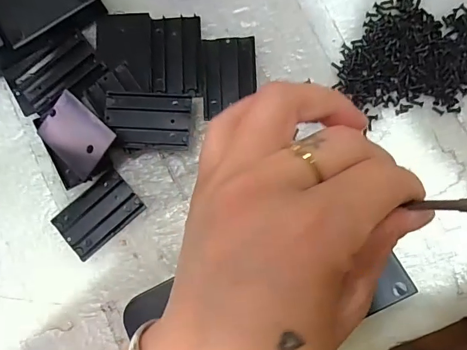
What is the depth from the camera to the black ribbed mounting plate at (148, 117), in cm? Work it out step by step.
Opposite edges: (104, 120), (192, 122)
True size across the view: about 5.7 cm
Apparent size = sqrt((192 - 104)^2 + (122 - 120)^2) = 88 px
Focal length: about 410 px
Distance from the camera = focal length * true size / apparent size = 410 * 5.7 / 88 = 26.6 cm
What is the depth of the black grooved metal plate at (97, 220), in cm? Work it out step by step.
Opposite edges: (65, 241), (130, 186)
True size across the view: about 5.6 cm
Apparent size = sqrt((130 - 65)^2 + (241 - 186)^2) = 85 px
Distance from the camera = focal length * true size / apparent size = 410 * 5.6 / 85 = 27.0 cm
